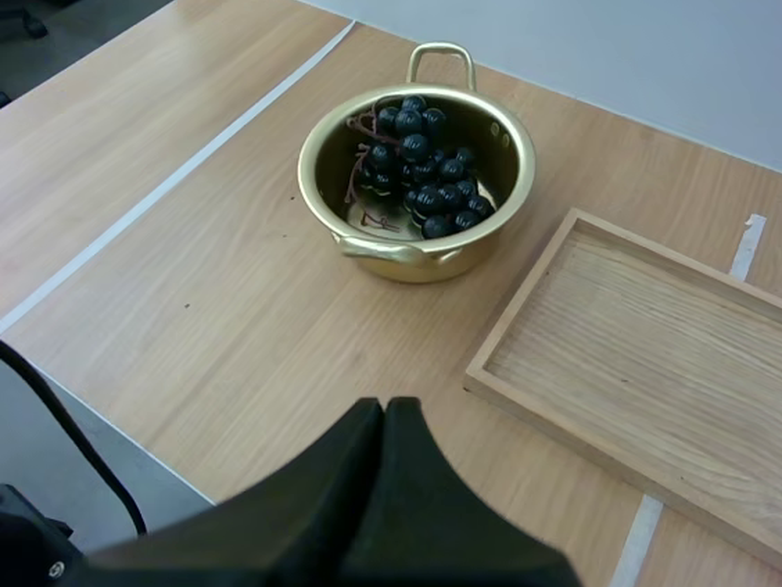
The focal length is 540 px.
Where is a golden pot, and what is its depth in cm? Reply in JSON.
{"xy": [485, 126], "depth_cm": 41.7}
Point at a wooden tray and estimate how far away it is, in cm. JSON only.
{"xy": [723, 397], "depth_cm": 34.0}
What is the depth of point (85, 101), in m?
0.529
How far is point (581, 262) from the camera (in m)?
0.399
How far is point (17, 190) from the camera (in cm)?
46.3
